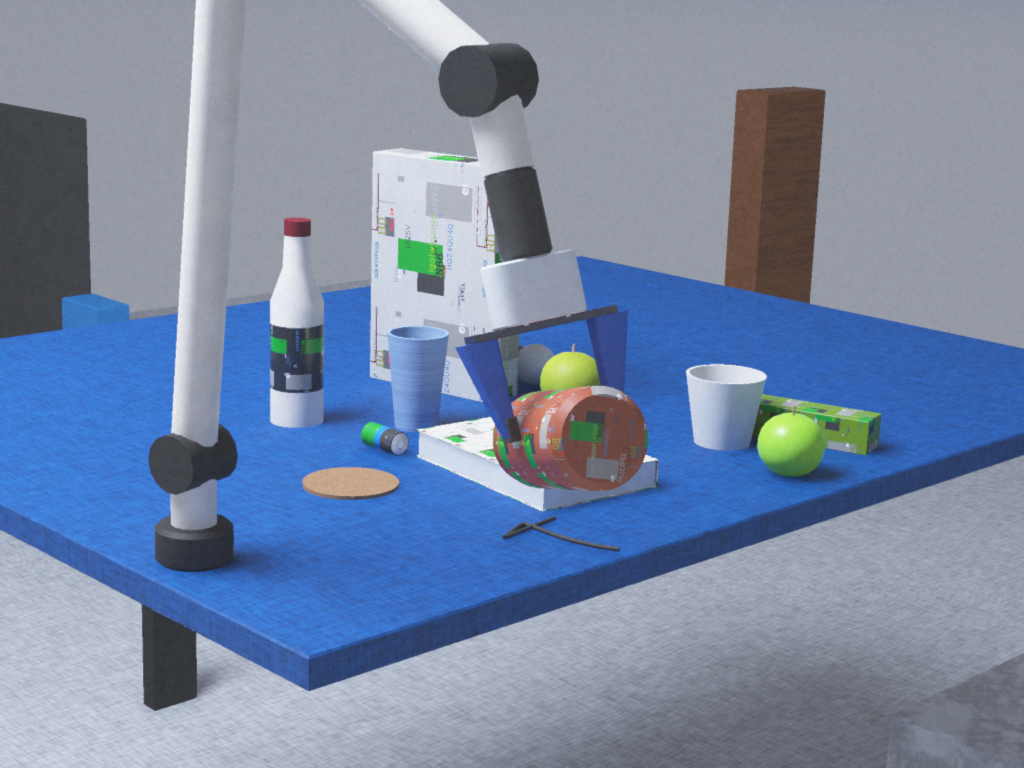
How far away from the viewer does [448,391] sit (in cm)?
216.1

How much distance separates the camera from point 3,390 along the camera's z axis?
2.116 metres

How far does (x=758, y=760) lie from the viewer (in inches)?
128.77

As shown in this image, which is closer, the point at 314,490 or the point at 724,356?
the point at 314,490

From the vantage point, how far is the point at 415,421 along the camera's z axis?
1.994m

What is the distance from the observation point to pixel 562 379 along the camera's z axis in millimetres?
2067

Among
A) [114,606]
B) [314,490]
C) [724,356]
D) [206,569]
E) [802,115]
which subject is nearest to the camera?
[206,569]

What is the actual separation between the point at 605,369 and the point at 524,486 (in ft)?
1.442

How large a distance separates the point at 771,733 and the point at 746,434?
1.557 meters

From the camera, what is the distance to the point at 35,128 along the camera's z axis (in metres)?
4.925

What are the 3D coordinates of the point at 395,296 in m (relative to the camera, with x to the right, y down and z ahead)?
(-0.143, -0.107, 2.184)

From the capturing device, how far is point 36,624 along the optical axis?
3.786 meters

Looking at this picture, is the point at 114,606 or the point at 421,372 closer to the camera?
the point at 421,372

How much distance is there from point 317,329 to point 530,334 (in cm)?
57.1

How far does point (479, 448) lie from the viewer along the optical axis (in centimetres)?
183.8

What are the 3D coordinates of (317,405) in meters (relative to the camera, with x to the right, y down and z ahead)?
(-0.220, 0.024, 2.008)

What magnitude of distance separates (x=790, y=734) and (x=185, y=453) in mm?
2121

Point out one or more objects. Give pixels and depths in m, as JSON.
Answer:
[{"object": "bulb", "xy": [532, 362], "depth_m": 2.193}, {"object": "jar", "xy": [575, 439], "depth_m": 1.260}]
